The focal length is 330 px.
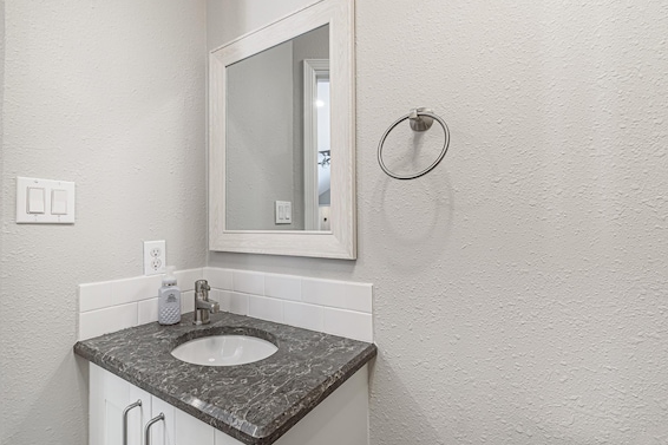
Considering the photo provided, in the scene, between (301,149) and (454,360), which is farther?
(301,149)

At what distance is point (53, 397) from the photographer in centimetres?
93

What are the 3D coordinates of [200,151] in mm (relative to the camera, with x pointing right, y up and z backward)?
(-536, 283, -1301)

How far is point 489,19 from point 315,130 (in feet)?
1.75

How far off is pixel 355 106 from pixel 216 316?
35.0 inches

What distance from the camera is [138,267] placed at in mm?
1115

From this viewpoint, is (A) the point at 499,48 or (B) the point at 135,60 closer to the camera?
(A) the point at 499,48

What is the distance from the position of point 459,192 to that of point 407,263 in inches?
8.9

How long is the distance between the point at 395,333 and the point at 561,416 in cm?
38

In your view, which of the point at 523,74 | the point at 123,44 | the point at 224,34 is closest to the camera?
the point at 523,74

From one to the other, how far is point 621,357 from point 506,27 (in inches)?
28.9

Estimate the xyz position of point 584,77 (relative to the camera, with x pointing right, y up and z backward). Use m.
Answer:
(0.51, 0.30, -0.68)

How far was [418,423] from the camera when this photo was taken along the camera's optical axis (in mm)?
872

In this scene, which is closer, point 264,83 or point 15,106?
point 15,106

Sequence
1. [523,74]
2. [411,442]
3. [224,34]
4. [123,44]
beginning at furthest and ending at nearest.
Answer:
[224,34]
[123,44]
[411,442]
[523,74]

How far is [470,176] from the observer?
0.80 m

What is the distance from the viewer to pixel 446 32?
83cm

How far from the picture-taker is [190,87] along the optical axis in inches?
49.9

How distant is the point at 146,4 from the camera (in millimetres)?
1137

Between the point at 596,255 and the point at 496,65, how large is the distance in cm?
47

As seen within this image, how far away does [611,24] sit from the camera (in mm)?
658

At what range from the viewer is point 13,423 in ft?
2.82

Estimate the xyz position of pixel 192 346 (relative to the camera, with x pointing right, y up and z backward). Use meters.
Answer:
(-0.45, -0.40, -1.05)
